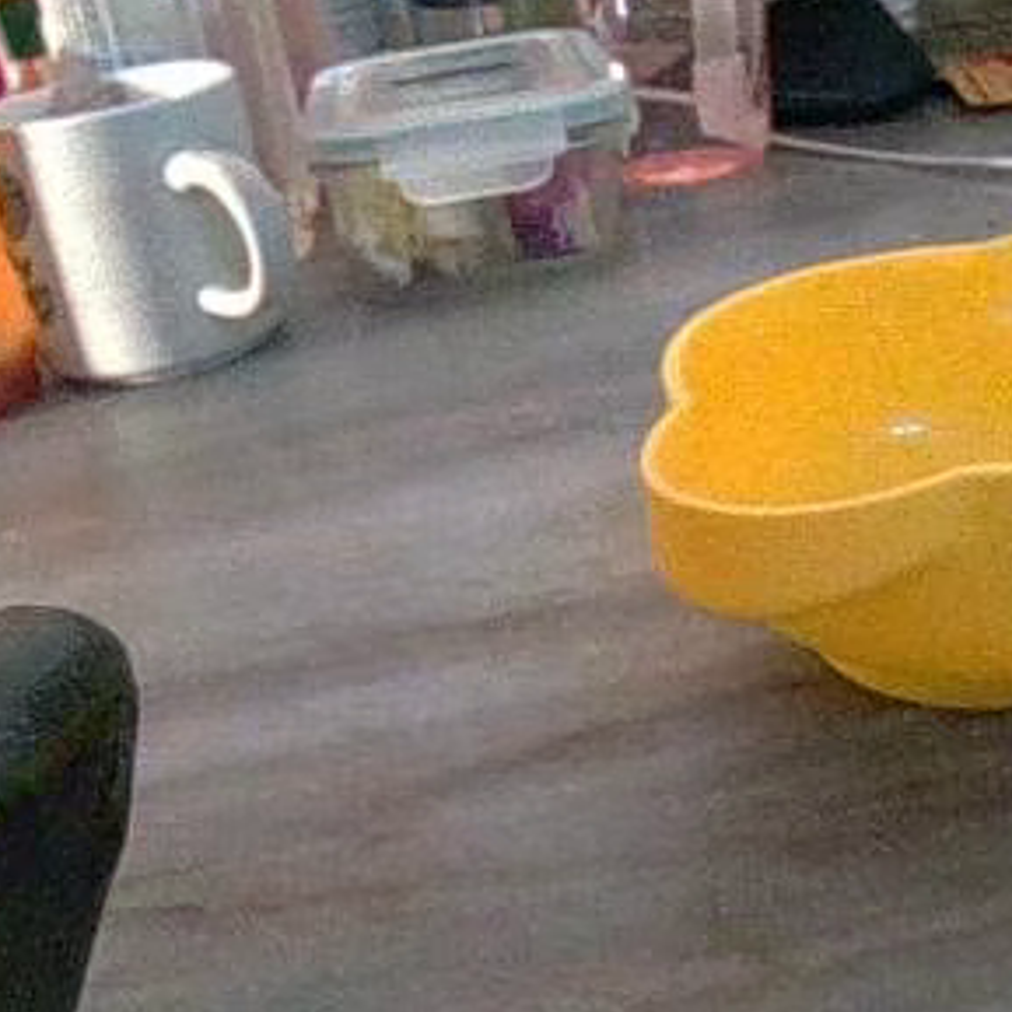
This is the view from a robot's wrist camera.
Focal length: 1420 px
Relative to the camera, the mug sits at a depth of 0.433 meters.
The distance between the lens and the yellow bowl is 0.282 meters.
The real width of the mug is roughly 0.084 meters.
